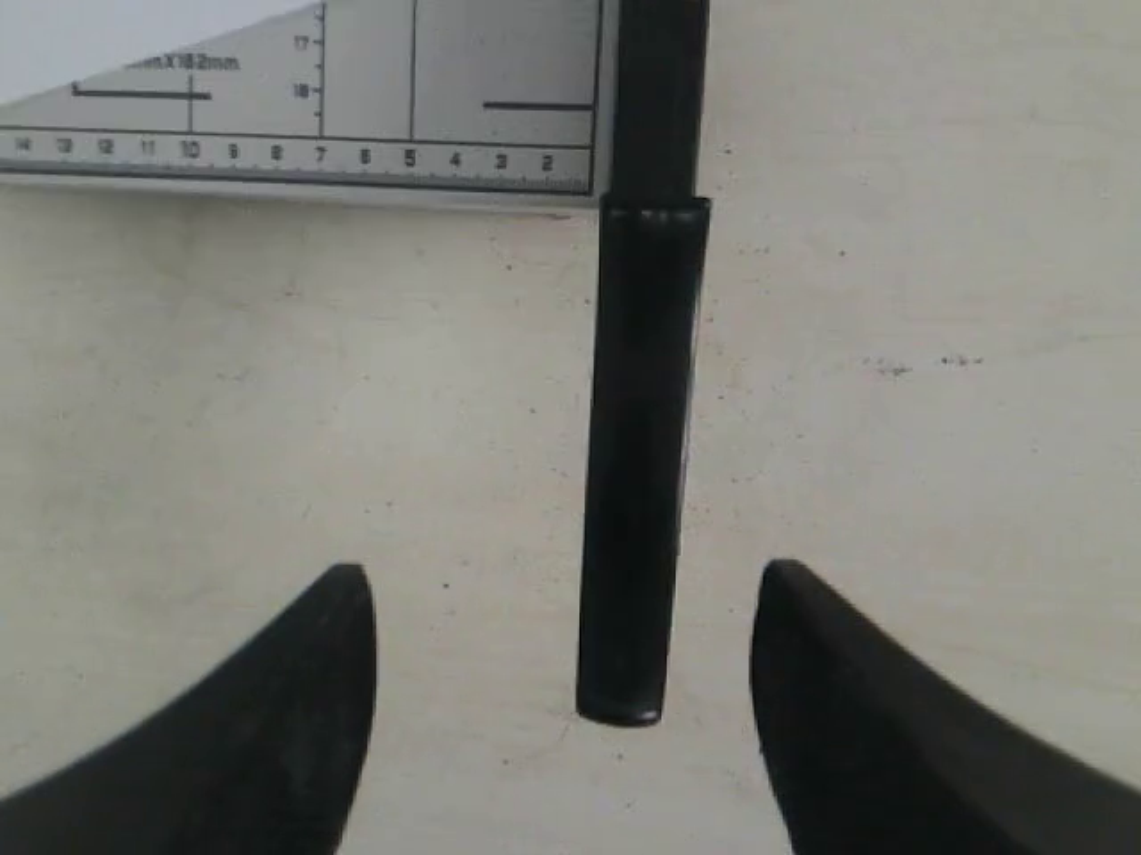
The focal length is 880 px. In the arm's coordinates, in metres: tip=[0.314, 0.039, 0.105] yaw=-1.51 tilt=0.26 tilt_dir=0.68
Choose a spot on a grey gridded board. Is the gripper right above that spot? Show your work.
Grey gridded board: pixel (476, 102)
Where the gripper would land: (592, 540)
Gap right in the image ≈ -0.031 m
Gap up in the image ≈ 0.082 m
Image right, in the arm's axes = (cos(yaw), sin(yaw)) = (cos(-1.51), sin(-1.51)) = (0.061, -0.998)
Image up, in the arm's axes = (-sin(yaw), cos(yaw)) = (0.998, 0.061)
Move = gap right × image right + gap up × image up = -0.031 × (0.061, -0.998) + 0.082 × (0.998, 0.061) = (0.080, 0.036) m
New position = tip + move = (0.314, 0.039) + (0.080, 0.036) = (0.394, 0.075) m
Distance to move = √(0.080² + 0.036²) = 0.088 m
Lined up (within 0.02 m)? 0.088 ≥ 0.02, so no
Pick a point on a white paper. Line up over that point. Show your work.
White paper: pixel (57, 43)
Where the gripper would land: (592, 540)
Gap right in the image ≈ -0.126 m
Gap up in the image ≈ 0.094 m
Image right, in the arm's axes = (cos(yaw), sin(yaw)) = (cos(-1.51), sin(-1.51)) = (0.061, -0.998)
Image up, in the arm's axes = (-sin(yaw), cos(yaw)) = (0.998, 0.061)
Move = gap right × image right + gap up × image up = -0.126 × (0.061, -0.998) + 0.094 × (0.998, 0.061) = (0.086, 0.131) m
New position = tip + move = (0.314, 0.039) + (0.086, 0.131) = (0.400, 0.170) m
Distance to move = √(0.086² + 0.131²) = 0.157 m
Lined up before moving (within 0.02 m)? 0.157 ≥ 0.02, so no
